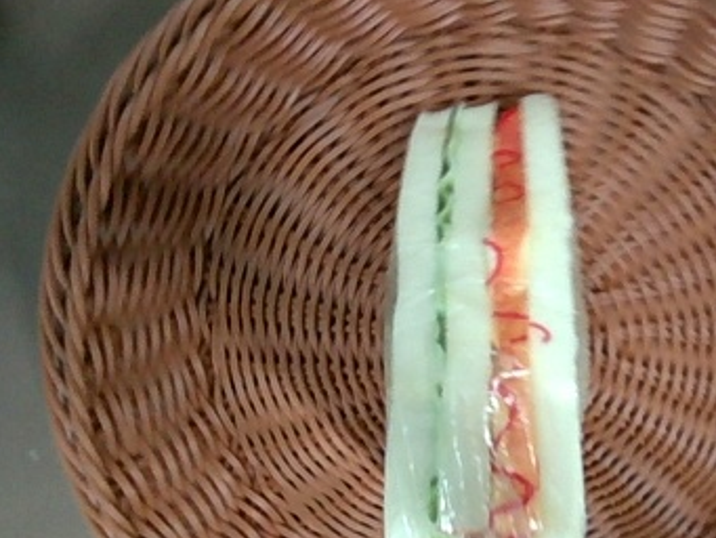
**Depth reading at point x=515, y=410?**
roughly 22.0 cm

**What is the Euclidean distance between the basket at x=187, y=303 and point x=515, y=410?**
roughly 13.6 cm

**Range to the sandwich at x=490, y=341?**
roughly 22.3 cm

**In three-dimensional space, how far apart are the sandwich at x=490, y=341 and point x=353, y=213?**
roughly 9.7 cm

